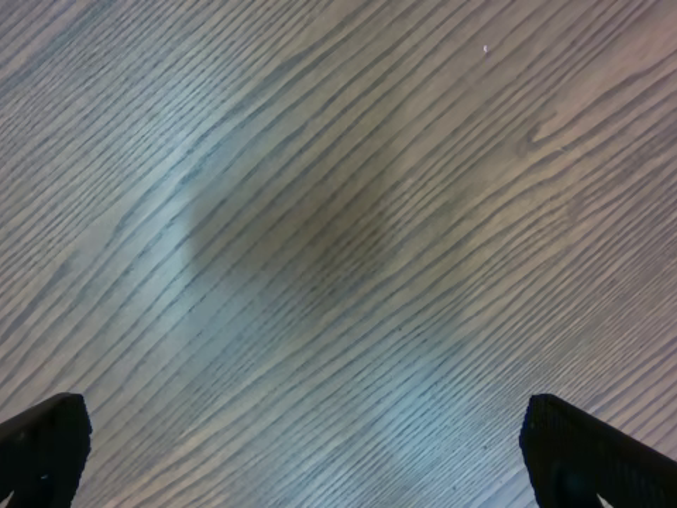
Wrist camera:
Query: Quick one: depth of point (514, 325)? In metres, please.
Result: 0.291
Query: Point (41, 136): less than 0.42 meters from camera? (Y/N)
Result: Y.
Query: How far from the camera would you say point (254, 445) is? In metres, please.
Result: 0.275
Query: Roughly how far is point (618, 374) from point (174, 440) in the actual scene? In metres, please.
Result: 0.284
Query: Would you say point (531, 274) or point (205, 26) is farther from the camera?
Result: point (531, 274)
